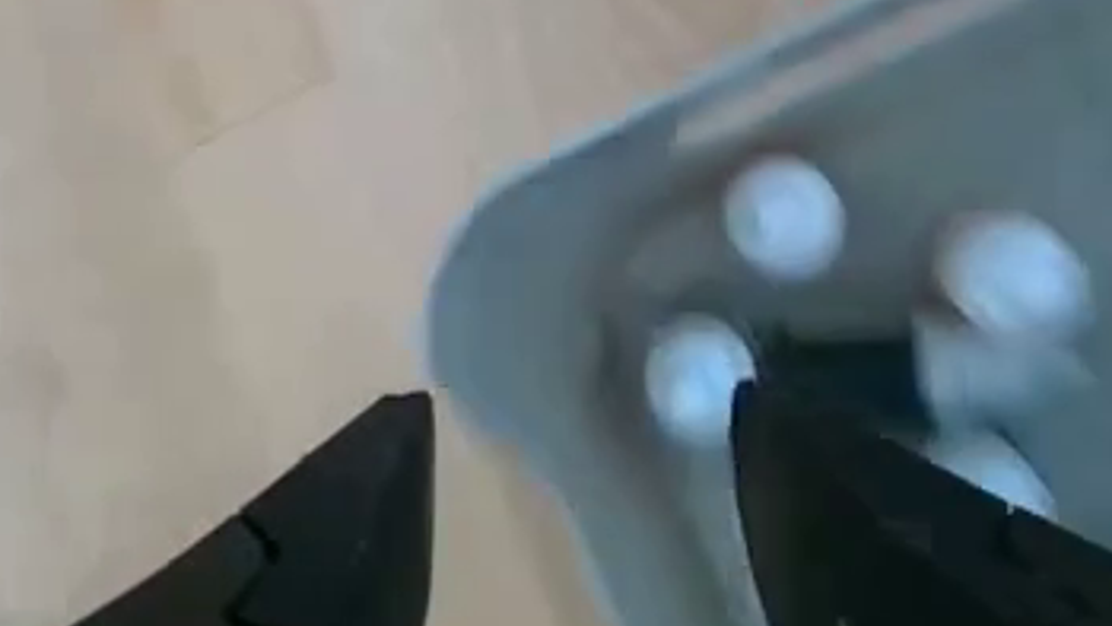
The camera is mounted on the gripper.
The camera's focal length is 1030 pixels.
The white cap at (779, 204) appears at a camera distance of 6.7 in.
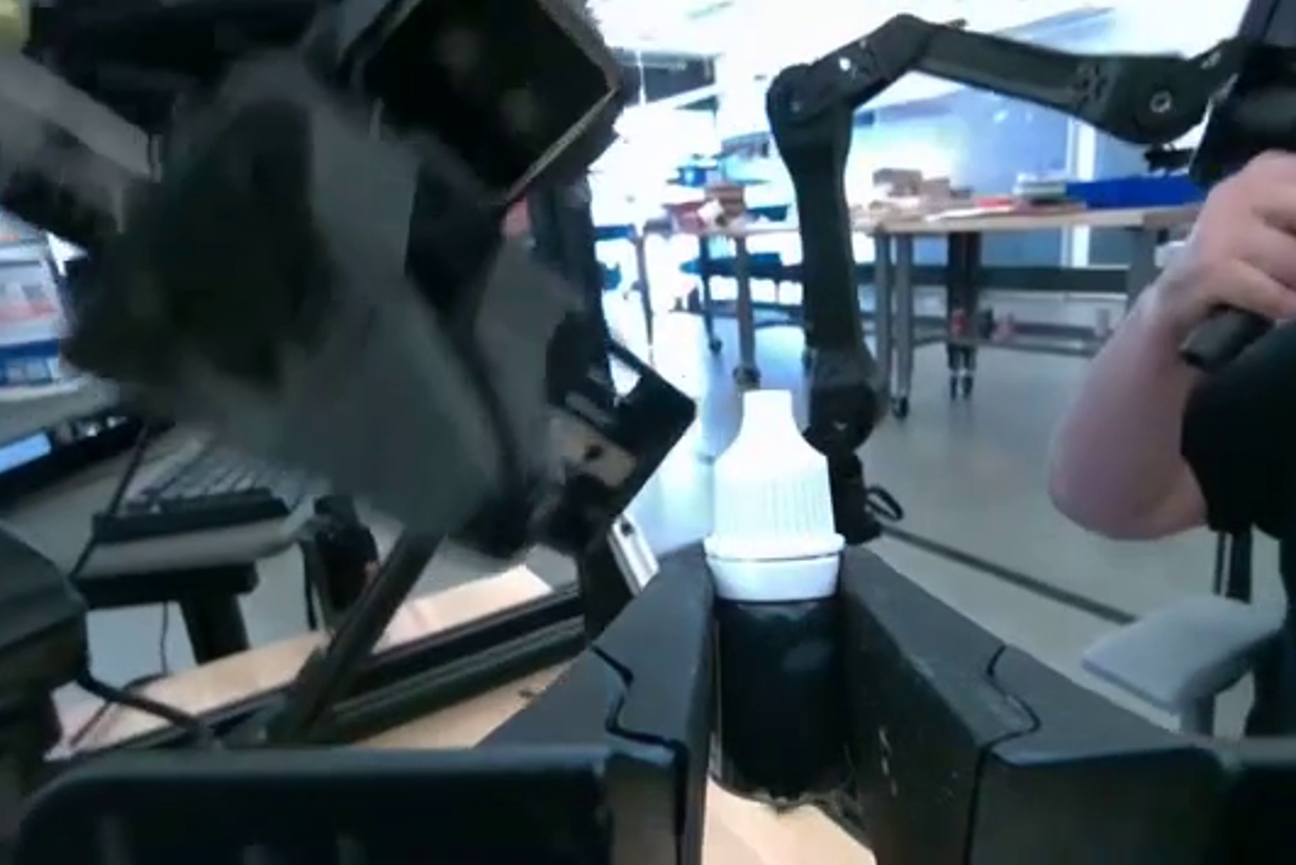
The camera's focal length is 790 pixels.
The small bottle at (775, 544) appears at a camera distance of 3.6 in.
